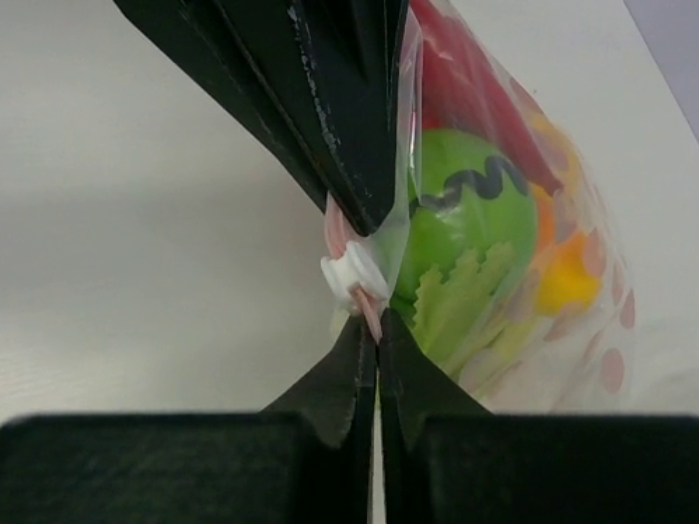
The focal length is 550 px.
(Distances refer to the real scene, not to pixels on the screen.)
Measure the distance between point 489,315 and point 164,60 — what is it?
296 millimetres

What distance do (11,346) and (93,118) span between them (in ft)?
0.477

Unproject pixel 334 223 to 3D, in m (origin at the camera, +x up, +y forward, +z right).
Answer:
(0.010, 0.141, -0.004)

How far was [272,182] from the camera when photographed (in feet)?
1.201

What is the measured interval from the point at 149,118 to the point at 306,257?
0.135 m

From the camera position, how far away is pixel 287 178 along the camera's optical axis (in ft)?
1.217

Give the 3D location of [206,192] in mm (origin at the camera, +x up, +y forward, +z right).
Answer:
(44, 350, -90)

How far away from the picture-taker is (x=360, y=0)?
0.121 m

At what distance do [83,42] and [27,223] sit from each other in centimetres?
13.3

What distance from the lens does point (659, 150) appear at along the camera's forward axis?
0.507 metres

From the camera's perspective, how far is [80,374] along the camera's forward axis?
0.955 feet

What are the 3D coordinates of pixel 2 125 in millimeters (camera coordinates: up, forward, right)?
(80, 328, -202)

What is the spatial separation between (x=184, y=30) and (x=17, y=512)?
0.372 ft

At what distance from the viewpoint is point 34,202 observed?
0.317 meters

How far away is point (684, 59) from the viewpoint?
1.747ft

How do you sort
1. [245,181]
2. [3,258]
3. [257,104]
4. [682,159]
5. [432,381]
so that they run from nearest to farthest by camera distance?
[432,381]
[257,104]
[3,258]
[245,181]
[682,159]

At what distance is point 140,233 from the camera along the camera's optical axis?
12.91 inches

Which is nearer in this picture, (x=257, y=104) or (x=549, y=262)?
(x=257, y=104)

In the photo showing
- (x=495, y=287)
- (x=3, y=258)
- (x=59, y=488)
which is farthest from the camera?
(x=3, y=258)

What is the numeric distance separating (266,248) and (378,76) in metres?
0.226

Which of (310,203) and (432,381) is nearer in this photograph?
(432,381)

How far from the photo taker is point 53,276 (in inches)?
12.01

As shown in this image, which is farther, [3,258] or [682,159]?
[682,159]
